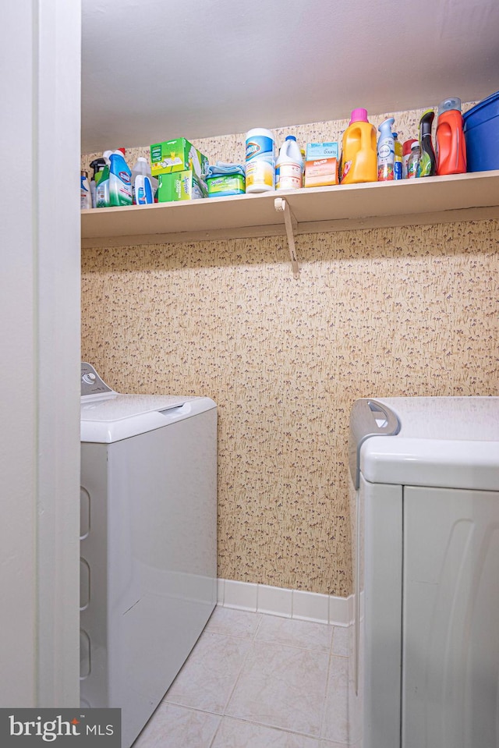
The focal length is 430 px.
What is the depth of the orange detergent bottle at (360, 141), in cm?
152.4
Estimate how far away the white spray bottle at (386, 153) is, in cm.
153.5
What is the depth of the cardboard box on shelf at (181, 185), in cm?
174.0
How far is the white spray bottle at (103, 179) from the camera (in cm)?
179.8
